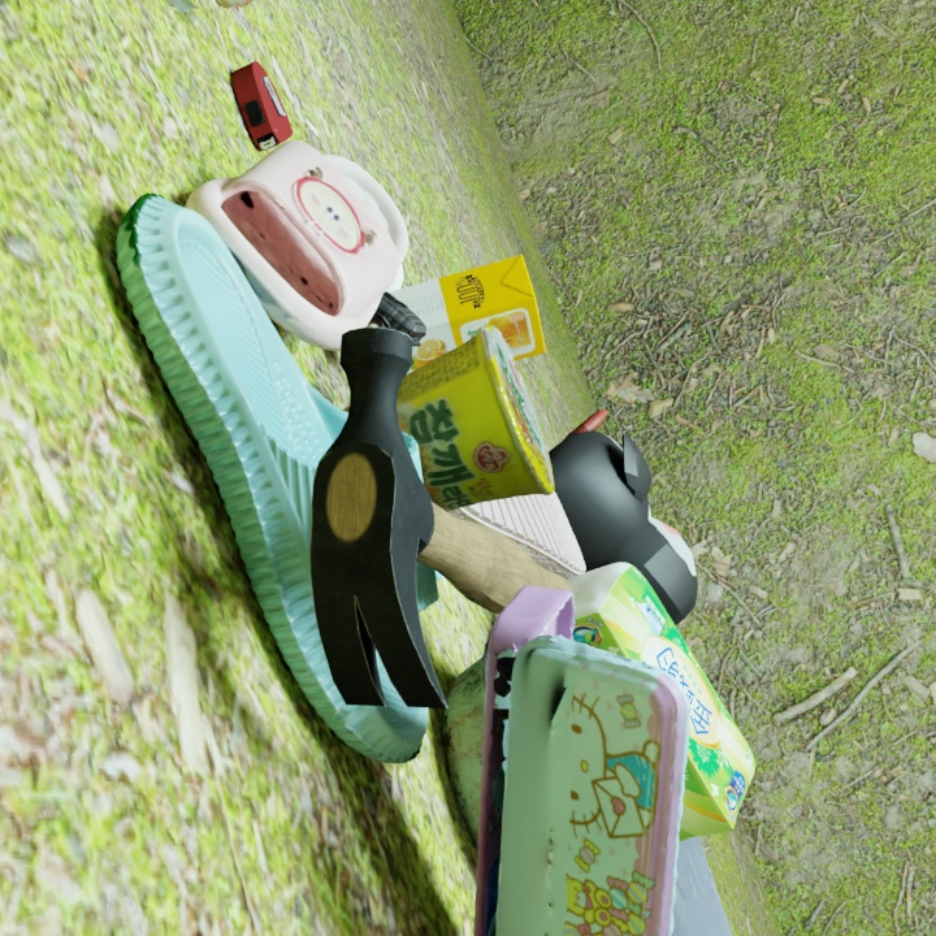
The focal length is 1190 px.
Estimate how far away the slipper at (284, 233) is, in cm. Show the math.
Edge pixels: (209, 180), (337, 350)
Physical size across the view ≈ 11.4 cm
Size in pixels = √((337 − 209)² + (350 − 180)²) = 213 px
Depth = focal length × physical size / size in pixels = 1190 × 11.4 / 213 = 63.7 cm
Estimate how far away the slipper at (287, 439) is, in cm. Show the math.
Edge pixels: (166, 199), (410, 758)
Physical size across the view ≈ 26.4 cm
Size in pixels = √((410 − 166)² + (758 − 199)²) = 610 px
Depth = focal length × physical size / size in pixels = 1190 × 26.4 / 610 = 51.5 cm
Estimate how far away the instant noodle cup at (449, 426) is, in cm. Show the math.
Edge pixels: (347, 334), (554, 493)
Physical size across the view ≈ 14.5 cm
Size in pixels = √((554 − 347)² + (493 − 334)²) = 261 px
Depth = focal length × physical size / size in pixels = 1190 × 14.5 / 261 = 66.1 cm
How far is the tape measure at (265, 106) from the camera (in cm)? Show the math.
Edge pixels: (242, 67), (277, 145)
Physical size across the view ≈ 5.4 cm
Size in pixels = √((277 − 242)² + (145 − 67)²) = 85 px
Depth = focal length × physical size / size in pixels = 1190 × 5.4 / 85 = 75.6 cm
